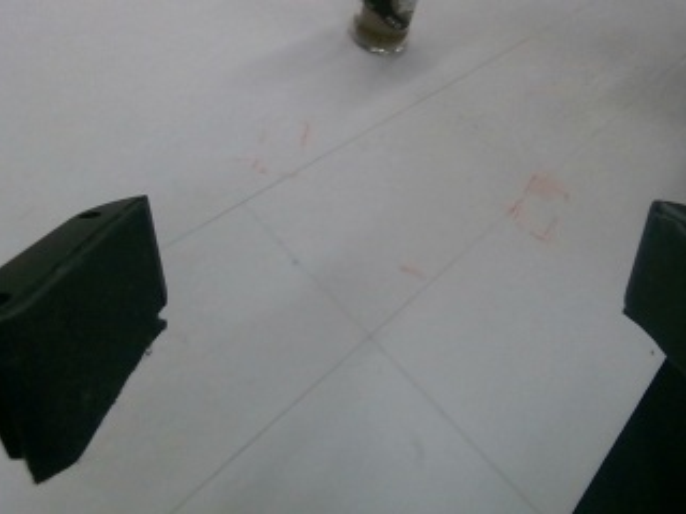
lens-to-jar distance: 297 mm
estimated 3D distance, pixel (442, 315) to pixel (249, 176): 121 mm
